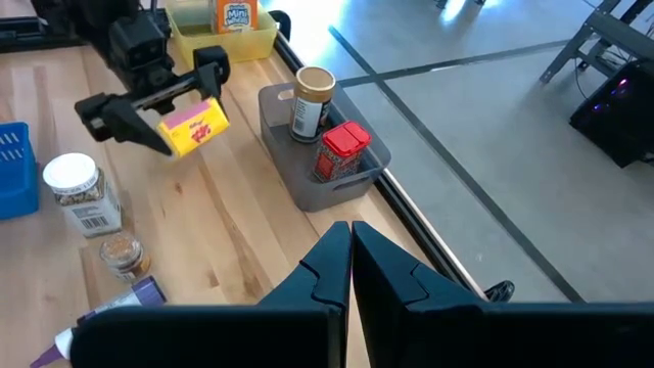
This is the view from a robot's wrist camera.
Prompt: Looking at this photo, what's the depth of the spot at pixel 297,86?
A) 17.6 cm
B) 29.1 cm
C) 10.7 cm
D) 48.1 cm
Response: D)

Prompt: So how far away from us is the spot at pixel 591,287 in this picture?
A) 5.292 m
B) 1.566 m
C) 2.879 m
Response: B)

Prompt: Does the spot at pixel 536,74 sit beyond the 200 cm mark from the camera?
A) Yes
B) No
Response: A)

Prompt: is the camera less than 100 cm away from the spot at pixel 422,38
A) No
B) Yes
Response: A)

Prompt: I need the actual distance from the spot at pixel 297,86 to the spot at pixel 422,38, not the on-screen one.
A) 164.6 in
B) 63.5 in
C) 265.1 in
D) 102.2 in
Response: D)

